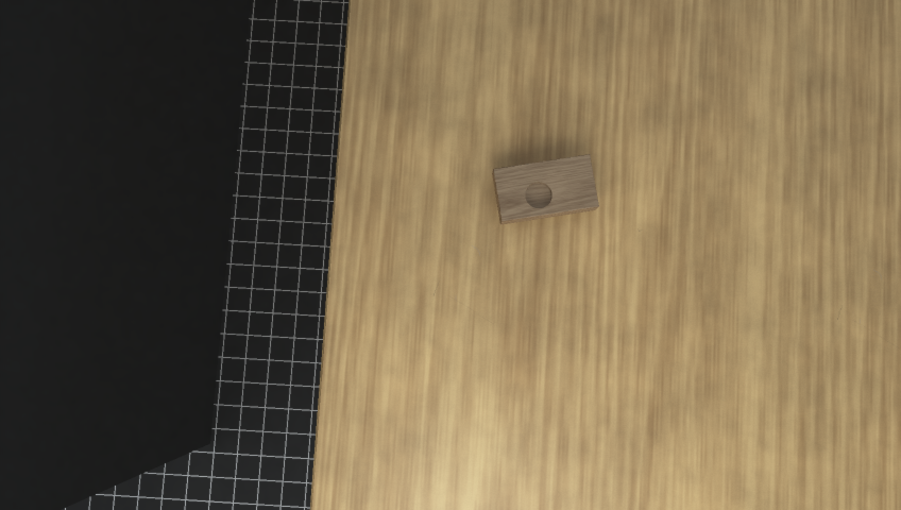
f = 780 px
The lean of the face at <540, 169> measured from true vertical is 90°.
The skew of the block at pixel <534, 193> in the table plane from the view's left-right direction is 9°.
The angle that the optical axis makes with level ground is 84°.
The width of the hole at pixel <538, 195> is 0.02 m.
